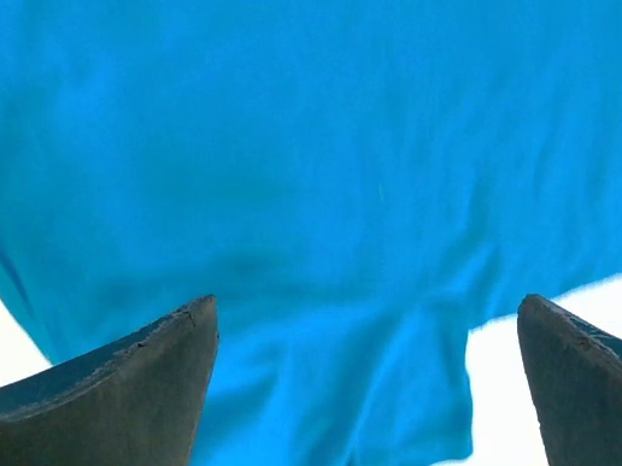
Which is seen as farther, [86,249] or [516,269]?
[516,269]

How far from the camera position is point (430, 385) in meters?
0.285

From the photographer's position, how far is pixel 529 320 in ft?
0.436

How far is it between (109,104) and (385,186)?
0.447 ft

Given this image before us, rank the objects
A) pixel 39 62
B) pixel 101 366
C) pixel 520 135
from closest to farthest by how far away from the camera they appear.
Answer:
pixel 101 366 → pixel 39 62 → pixel 520 135

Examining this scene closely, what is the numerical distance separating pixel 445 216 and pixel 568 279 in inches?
3.46

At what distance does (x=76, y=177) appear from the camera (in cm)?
25.0

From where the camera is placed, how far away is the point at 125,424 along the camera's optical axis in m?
0.098

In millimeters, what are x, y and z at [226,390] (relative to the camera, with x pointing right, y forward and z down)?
(-43, 269, 81)

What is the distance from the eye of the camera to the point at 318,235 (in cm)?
26.7

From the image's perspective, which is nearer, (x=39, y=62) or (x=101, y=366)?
(x=101, y=366)

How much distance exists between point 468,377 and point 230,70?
209 mm

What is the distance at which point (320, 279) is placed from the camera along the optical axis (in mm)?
270

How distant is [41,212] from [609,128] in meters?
0.299

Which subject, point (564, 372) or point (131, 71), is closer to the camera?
point (564, 372)

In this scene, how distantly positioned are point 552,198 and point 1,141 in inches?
10.91

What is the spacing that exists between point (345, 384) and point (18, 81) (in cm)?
21.1

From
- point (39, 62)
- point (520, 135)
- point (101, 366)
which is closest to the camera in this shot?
point (101, 366)

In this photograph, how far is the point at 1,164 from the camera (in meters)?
0.247

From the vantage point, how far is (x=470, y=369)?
0.291 meters

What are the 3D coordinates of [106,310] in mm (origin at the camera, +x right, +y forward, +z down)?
(-96, 258, 37)

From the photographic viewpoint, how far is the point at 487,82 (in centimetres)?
26.9

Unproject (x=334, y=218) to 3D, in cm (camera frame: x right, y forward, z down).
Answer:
(1.3, 26.8, -0.7)
